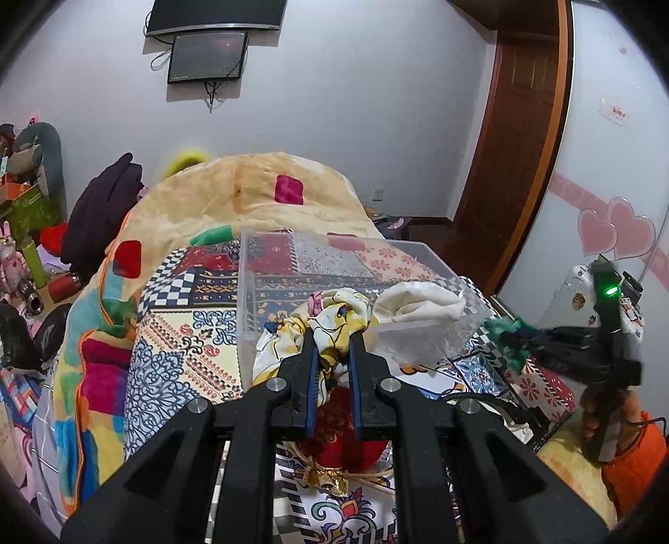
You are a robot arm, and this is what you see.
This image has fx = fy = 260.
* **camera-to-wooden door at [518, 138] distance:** 139.5 centimetres
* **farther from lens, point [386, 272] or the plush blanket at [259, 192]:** the plush blanket at [259, 192]
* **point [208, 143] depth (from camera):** 117.9 centimetres
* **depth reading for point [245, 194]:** 62.8 centimetres
